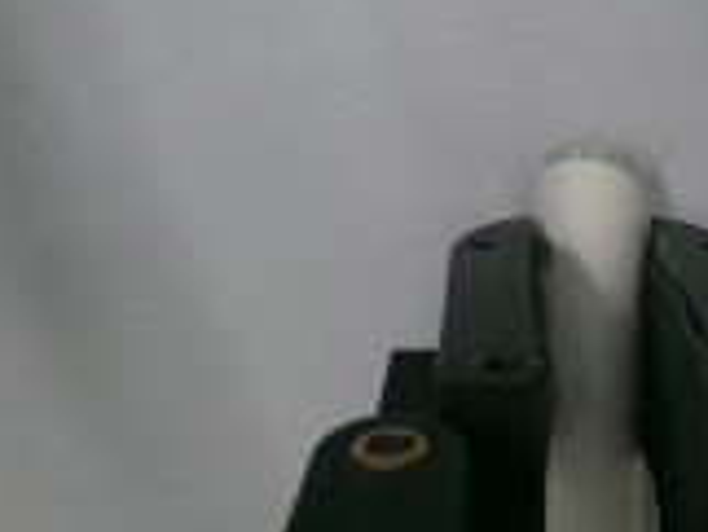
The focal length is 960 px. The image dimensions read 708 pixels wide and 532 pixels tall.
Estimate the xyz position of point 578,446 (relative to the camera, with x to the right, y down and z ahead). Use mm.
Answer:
(21, 17, 87)

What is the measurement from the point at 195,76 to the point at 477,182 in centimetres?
3.8

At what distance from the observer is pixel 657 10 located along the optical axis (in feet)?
0.365

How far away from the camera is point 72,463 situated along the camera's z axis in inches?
4.76

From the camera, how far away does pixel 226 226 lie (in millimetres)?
120

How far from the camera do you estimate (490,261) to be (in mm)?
87

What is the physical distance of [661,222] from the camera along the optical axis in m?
0.102

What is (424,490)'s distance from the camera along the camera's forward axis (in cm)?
6.1

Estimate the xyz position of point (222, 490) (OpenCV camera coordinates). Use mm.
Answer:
(-15, 26, 117)

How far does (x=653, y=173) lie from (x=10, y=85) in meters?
0.081

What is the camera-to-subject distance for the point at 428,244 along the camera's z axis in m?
0.114

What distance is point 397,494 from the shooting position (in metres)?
0.061

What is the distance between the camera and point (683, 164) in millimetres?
109

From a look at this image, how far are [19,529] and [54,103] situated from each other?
52 mm

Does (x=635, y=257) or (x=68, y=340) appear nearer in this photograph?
(x=635, y=257)

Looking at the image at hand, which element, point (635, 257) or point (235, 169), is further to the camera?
point (235, 169)

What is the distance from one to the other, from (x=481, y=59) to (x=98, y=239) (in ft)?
0.170

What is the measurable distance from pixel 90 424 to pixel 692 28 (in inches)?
3.42

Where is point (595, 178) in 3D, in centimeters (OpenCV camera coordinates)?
(2.4, -0.9, 9.2)

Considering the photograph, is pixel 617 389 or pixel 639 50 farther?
pixel 639 50
